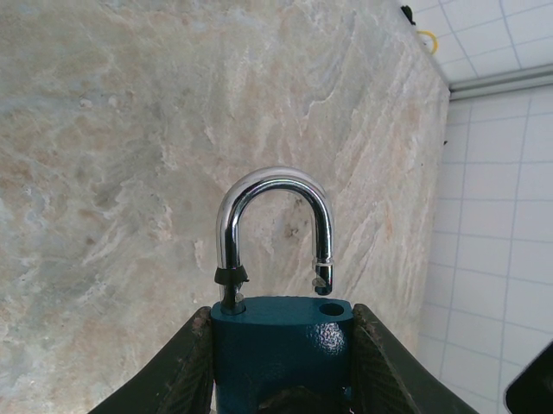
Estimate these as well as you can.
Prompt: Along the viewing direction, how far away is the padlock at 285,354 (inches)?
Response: 3.1 in

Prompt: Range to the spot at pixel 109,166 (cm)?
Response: 21.3 cm

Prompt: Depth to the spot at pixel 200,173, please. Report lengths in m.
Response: 0.261 m

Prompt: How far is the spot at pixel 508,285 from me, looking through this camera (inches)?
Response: 23.3 in

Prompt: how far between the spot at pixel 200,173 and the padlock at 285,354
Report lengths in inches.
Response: 7.9 in

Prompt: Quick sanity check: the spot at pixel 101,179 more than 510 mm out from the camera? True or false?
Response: false

